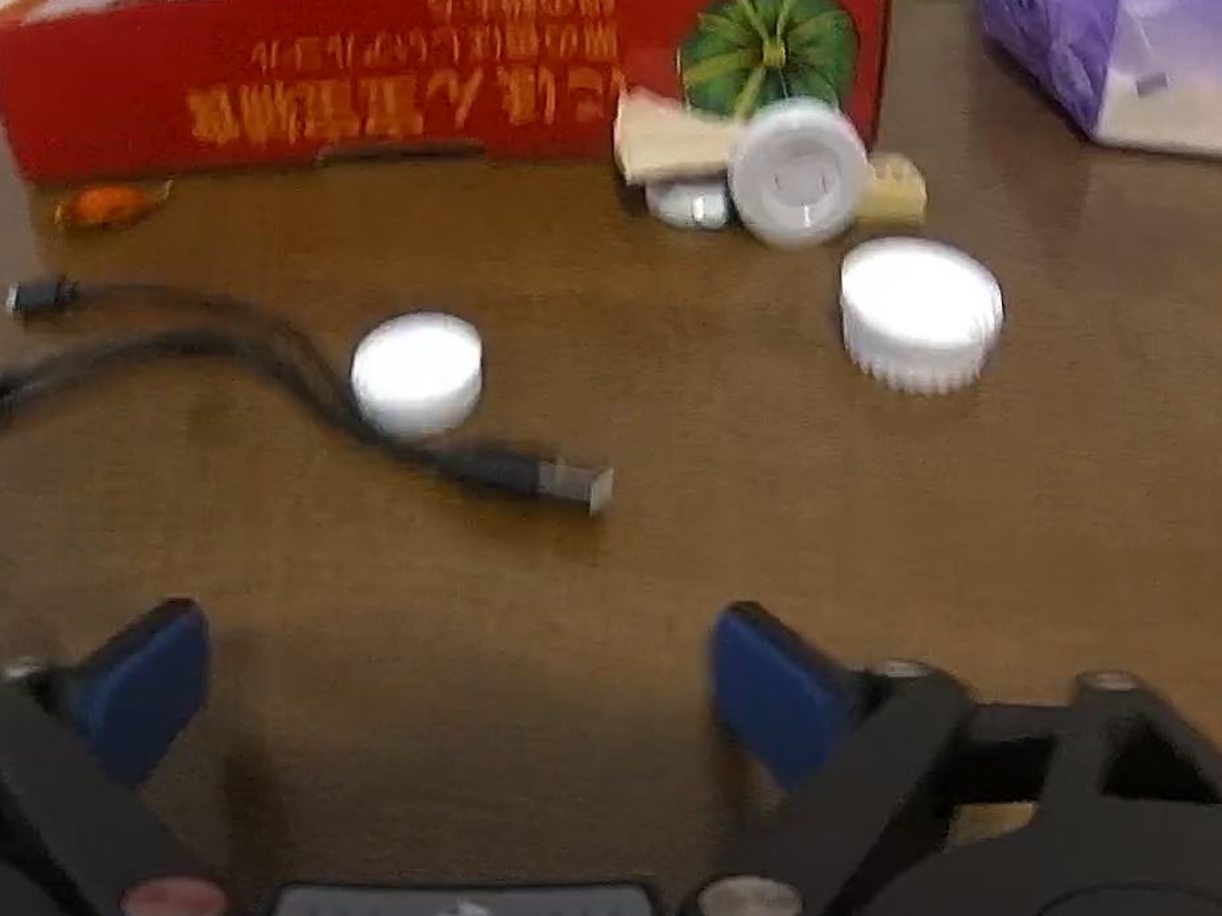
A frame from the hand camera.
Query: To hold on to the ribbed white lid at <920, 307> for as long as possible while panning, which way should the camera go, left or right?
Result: right
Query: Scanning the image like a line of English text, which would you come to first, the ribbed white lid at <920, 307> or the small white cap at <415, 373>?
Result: the small white cap
